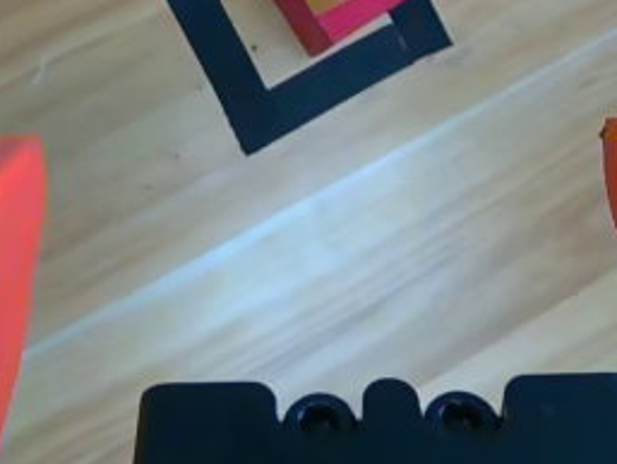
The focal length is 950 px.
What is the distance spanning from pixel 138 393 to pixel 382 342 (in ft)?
0.33

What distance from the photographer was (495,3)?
406 millimetres

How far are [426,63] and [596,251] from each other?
0.11 meters

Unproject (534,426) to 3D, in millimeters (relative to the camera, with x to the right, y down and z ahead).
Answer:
(18, 15, 79)

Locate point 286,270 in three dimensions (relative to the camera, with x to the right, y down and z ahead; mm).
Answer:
(-9, 15, 394)

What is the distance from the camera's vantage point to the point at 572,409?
0.08 m

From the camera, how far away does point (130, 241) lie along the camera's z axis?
1.251 ft

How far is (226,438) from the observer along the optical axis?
78mm

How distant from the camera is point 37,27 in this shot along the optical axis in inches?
14.60

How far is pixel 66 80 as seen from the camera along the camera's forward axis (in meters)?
0.37

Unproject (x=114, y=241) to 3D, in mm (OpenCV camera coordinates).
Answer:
(-78, 3, 380)

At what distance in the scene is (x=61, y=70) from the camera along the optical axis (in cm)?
37.3

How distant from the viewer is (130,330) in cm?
38.3

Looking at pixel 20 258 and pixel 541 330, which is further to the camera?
pixel 541 330

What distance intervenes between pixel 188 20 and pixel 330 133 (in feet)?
0.25

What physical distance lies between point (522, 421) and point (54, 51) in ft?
1.08

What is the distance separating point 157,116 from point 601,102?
19.4 centimetres

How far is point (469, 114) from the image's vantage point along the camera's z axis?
0.41 metres

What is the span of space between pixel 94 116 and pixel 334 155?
100 millimetres
